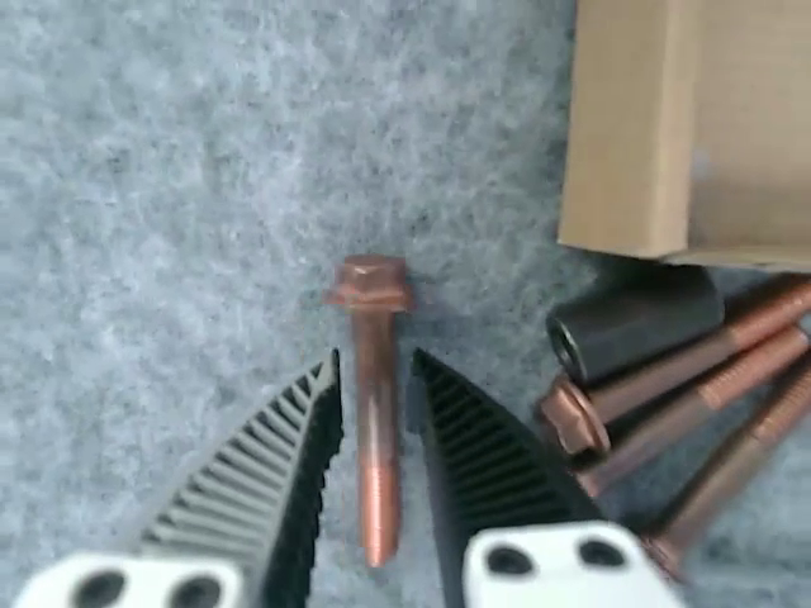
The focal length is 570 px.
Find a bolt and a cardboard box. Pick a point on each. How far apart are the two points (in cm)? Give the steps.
Bolt: at (370, 437), depth ≈ 13.2 cm
Cardboard box: at (632, 127), depth ≈ 10.4 cm
Offset in the image plane ≈ 7.9 cm
Depth offset = 13.2 - 10.4 = 2.8 cm
Total distance = √(offset in the image plane² + depth offset²) = √(7.9² + 2.8²) = 8.4 cm
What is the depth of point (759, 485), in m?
0.15
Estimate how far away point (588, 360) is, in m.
0.13
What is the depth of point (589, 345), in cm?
12.9
